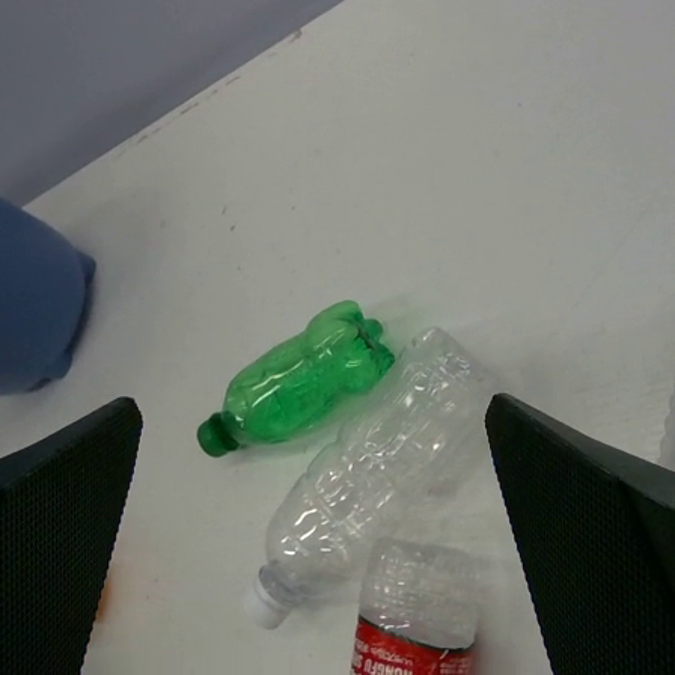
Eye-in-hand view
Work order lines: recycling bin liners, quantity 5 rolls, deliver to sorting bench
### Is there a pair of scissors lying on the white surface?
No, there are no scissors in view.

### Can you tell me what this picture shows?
Plastic bottles, one of them green and the others clear, lie on a white surface between two dark gripper fingers, with a rounded blue object off to the left.

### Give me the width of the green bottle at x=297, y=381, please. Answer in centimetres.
About 6.0 cm

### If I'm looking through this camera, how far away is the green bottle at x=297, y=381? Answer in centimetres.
About 39.4 cm

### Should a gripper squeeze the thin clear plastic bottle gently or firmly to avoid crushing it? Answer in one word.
Gently

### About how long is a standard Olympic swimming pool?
50 metres

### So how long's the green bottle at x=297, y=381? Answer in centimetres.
About 16.0 cm

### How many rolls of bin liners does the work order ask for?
5 rolls

